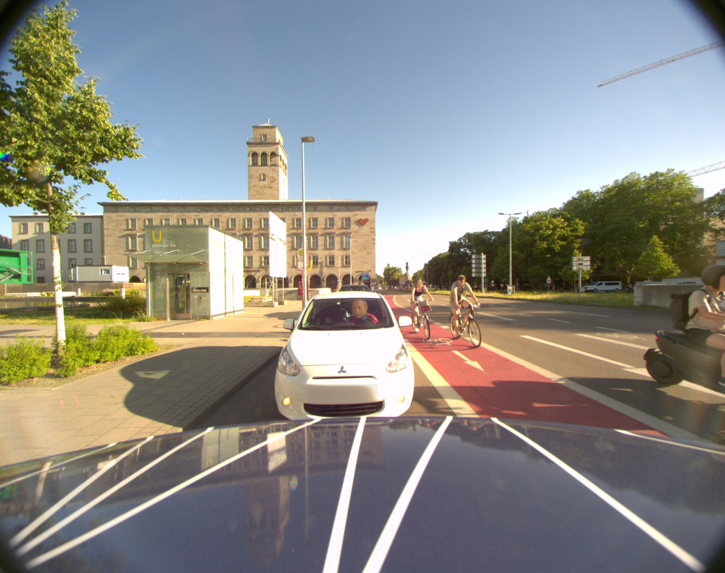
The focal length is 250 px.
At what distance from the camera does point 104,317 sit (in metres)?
12.4

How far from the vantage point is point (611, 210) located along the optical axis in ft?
187

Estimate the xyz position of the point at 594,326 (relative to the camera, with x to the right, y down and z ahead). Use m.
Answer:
(8.31, 1.33, 9.17)

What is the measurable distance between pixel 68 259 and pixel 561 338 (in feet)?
295

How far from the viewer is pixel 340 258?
183 ft

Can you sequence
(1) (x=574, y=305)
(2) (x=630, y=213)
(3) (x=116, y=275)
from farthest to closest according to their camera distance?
(2) (x=630, y=213) > (3) (x=116, y=275) > (1) (x=574, y=305)

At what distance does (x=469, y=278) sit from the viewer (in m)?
73.2

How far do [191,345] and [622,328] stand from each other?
13692 mm

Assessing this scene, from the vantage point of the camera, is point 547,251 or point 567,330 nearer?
point 567,330

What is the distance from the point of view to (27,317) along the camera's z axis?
12373mm

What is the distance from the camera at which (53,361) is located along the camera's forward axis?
4.89m

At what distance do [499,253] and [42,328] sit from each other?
231 feet

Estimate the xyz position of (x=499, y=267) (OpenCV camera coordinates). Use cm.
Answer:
(2908, -458, 5464)

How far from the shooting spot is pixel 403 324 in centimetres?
1093

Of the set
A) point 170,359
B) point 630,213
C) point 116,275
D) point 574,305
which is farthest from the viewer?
point 630,213

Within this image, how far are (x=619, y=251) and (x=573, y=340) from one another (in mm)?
76782

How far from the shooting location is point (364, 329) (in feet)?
14.8

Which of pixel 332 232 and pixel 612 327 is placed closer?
pixel 612 327

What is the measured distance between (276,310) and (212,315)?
5671 millimetres

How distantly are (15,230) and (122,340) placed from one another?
9186 centimetres

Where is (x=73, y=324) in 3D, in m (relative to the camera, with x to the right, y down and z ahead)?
(-11.88, 1.45, 10.44)

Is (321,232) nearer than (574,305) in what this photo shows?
No

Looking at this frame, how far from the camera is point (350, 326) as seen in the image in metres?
4.55
